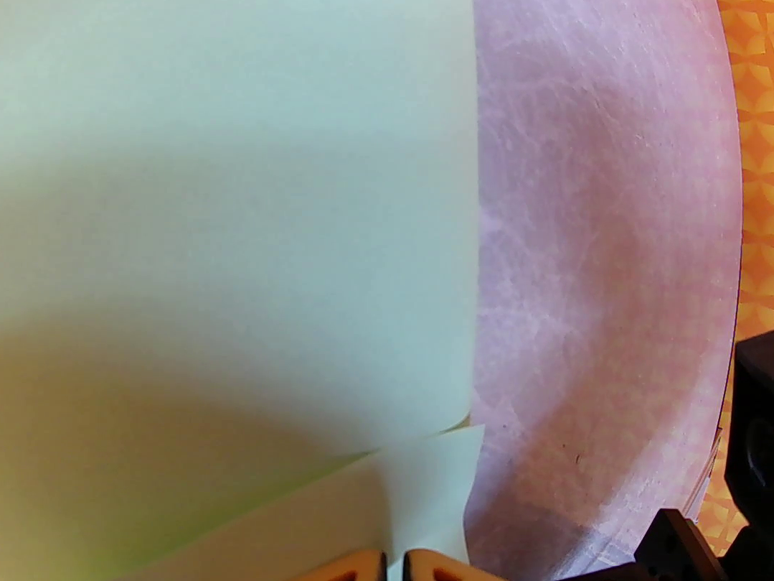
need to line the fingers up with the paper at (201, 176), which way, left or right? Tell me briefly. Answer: Relative to the end effector, the paper at (201, 176) falls on the left.
